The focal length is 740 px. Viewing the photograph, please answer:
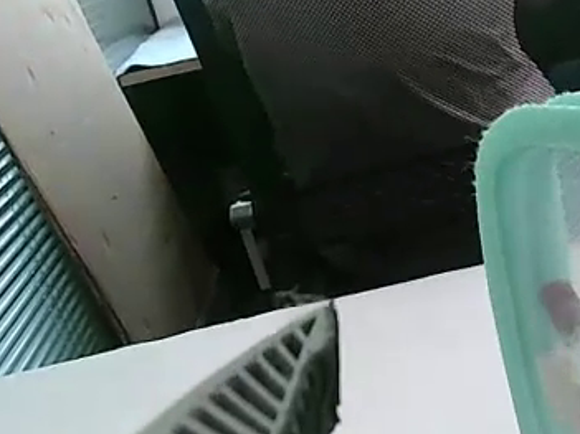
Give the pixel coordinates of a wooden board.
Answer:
[70,144]

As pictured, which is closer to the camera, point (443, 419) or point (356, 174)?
point (443, 419)

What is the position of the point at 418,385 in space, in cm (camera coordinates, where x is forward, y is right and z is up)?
(41.1, 7.1, -9.3)

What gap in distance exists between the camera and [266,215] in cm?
82.7

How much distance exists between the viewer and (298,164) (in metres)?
0.81

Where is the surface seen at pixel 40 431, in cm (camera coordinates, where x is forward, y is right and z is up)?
(49.9, -15.4, -13.3)

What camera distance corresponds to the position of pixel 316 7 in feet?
2.29

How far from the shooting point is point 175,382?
49.5 centimetres

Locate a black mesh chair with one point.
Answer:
(399, 60)

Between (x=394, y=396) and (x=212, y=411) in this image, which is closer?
(x=212, y=411)

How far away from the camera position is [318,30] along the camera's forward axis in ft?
2.33

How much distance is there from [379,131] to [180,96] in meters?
0.85

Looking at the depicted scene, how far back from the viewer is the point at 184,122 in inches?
61.40

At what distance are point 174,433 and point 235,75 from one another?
2.196 ft

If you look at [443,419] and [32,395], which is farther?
[32,395]

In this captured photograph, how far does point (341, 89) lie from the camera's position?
2.443ft

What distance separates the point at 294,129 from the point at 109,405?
14.87 inches

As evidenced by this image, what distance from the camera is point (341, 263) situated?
32.56 inches

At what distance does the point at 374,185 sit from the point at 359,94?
0.11m
